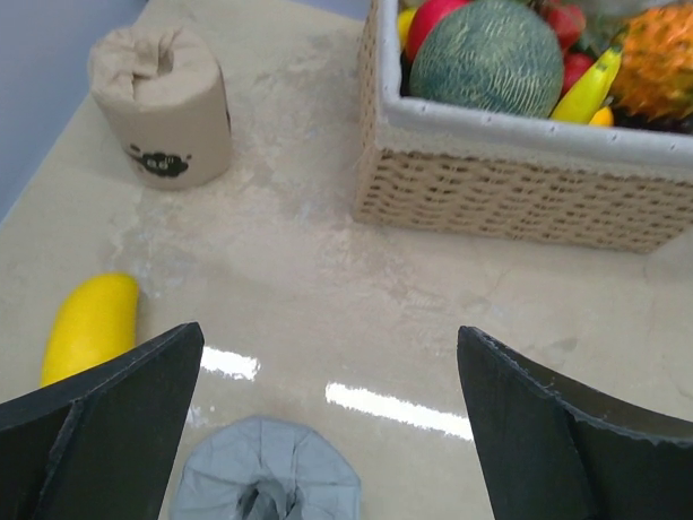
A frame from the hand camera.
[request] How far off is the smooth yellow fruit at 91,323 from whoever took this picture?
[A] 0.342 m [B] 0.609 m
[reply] [A] 0.342 m
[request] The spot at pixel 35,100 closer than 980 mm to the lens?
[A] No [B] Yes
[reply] [B] Yes
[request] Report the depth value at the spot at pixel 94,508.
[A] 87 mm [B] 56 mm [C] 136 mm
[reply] [A] 87 mm
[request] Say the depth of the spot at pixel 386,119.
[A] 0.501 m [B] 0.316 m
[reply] [B] 0.316 m
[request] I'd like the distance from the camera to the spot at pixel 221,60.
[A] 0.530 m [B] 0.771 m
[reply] [A] 0.530 m
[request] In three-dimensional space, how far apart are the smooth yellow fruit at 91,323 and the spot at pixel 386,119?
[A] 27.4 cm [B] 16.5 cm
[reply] [A] 27.4 cm
